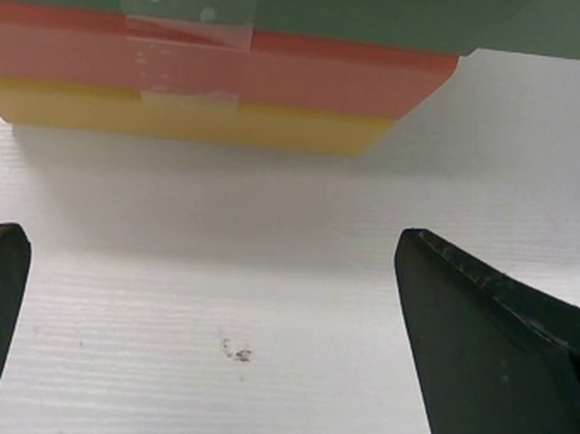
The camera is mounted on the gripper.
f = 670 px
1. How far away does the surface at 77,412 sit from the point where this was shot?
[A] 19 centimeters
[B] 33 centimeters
B
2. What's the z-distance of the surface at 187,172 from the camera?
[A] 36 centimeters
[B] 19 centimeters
A
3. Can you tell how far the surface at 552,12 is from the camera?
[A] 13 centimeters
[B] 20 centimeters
B
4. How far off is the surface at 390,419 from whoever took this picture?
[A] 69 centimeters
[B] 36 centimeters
B
